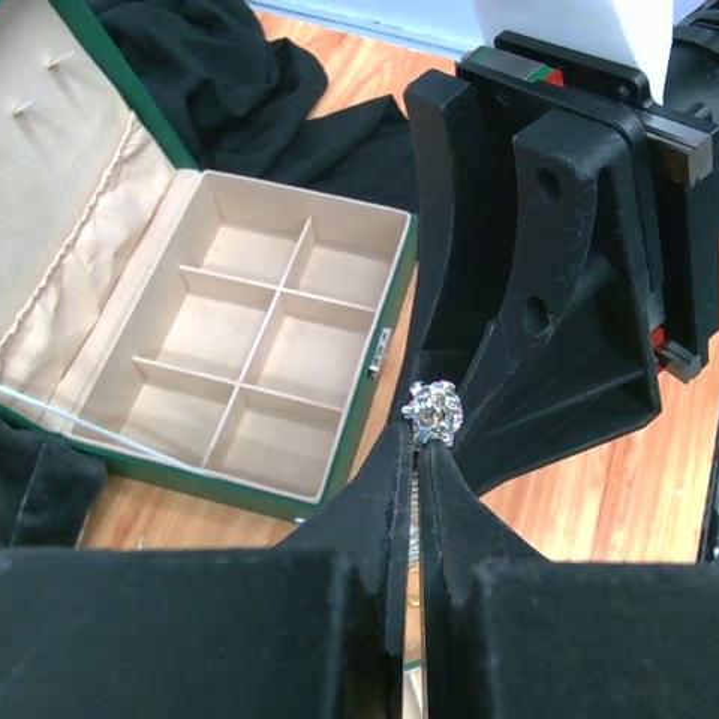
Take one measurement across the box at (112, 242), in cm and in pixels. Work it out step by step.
True size ≈ 22.9 cm
Edges: (18, 421), (171, 131)
Size in pixels = √((171 − 18)² + (421 − 131)²) = 328 px
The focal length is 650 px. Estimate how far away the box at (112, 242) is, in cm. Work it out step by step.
Depth = focal length × true size ÷ size in pixels = 650 × 22.9 ÷ 328 = 45.4 cm
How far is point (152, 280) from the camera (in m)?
0.46
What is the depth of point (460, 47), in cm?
70.0
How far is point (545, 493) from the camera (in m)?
0.45
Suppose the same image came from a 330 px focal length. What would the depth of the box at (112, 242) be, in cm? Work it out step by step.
Depth = focal length × true size ÷ size in pixels = 330 × 22.9 ÷ 328 = 23.0 cm
